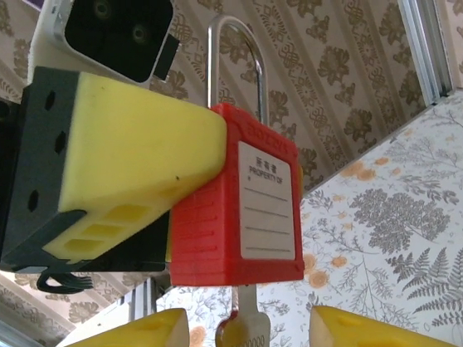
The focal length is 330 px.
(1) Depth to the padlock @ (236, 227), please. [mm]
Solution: Around 76 millimeters.
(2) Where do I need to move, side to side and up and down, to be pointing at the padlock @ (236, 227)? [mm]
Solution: About 3 millimeters to the left and 33 millimeters up.
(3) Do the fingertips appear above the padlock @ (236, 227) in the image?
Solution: No.
